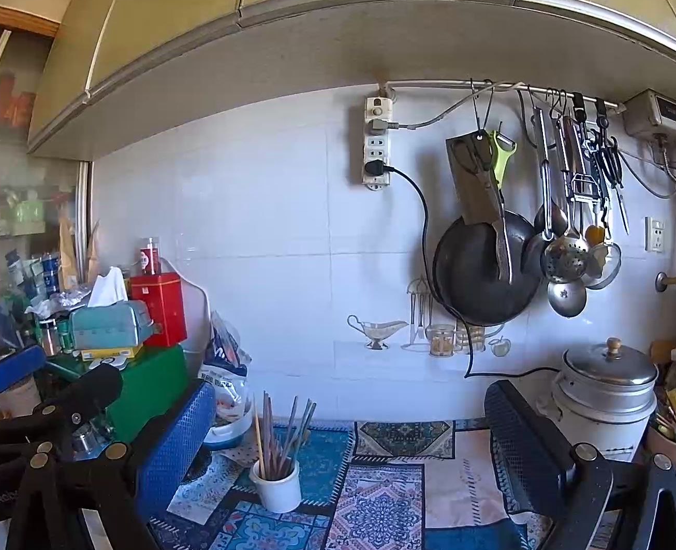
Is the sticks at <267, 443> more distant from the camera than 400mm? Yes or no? Yes
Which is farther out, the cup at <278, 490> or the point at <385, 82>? The point at <385, 82>
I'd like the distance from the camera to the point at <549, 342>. 605mm
